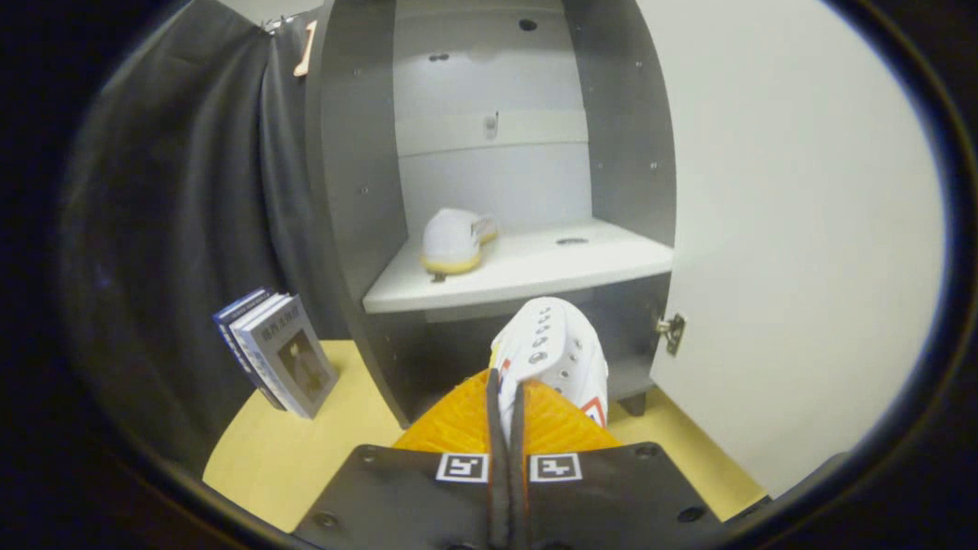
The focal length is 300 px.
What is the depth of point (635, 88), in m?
0.314
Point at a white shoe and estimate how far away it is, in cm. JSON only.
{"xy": [458, 230], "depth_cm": 31.0}
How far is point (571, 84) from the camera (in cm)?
48.9
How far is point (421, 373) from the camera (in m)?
0.402
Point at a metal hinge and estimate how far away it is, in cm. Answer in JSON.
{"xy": [668, 327], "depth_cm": 31.5}
